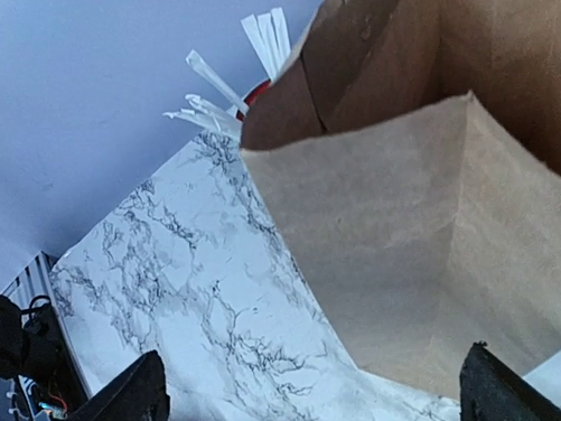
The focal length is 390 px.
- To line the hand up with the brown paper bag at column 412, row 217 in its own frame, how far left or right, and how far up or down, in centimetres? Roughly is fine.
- right 3 cm, up 3 cm
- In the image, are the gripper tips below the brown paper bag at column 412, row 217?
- yes
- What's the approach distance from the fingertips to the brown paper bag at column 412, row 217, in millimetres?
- 38 mm
